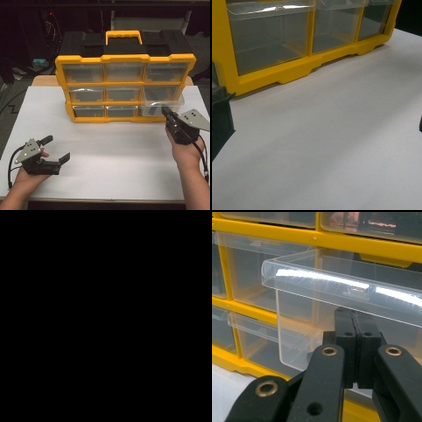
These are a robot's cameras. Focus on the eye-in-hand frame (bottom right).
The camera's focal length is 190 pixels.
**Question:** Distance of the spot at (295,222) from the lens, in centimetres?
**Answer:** 17.2 centimetres

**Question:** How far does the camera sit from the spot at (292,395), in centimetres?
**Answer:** 6.8 centimetres

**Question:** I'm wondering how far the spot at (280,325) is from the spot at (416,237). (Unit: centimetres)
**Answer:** 11.9 centimetres

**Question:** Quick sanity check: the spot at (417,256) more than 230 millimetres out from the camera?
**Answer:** no

